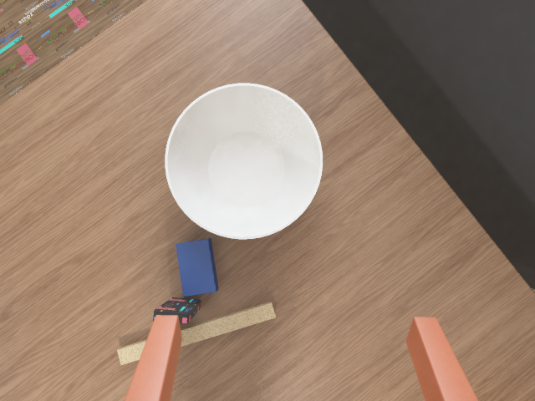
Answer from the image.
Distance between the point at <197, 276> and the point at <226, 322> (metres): 0.072
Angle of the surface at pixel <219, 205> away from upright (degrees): 39
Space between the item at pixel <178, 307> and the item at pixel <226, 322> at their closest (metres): 0.017
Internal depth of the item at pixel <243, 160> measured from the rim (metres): 0.071
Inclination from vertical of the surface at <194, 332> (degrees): 90
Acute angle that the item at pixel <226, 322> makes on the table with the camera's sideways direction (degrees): 17
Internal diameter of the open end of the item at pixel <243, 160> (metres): 0.176
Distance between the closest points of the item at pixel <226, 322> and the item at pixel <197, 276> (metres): 0.035
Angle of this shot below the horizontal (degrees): 86
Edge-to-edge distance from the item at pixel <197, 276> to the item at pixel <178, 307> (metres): 0.006
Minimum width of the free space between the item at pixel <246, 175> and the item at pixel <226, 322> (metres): 0.101
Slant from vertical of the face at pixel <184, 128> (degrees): 18
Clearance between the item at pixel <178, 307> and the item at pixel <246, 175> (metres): 0.091
